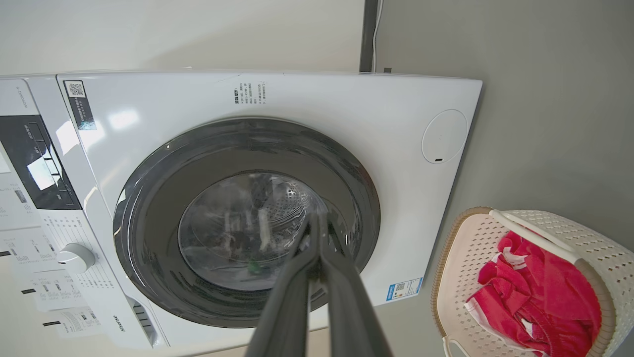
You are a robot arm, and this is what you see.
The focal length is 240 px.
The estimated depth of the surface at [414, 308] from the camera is 80.0 cm.
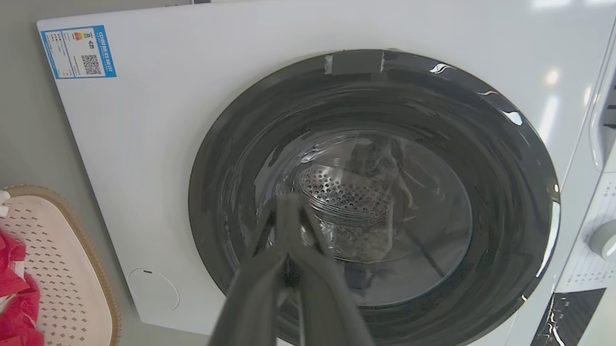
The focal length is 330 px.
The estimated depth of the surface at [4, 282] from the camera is 38.1 cm.
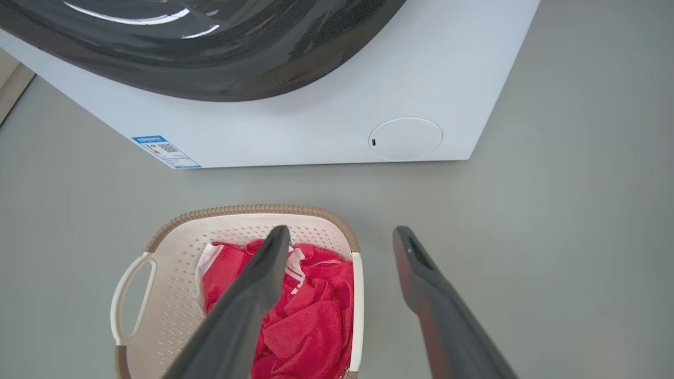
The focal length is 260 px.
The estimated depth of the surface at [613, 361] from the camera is 26.0 cm.
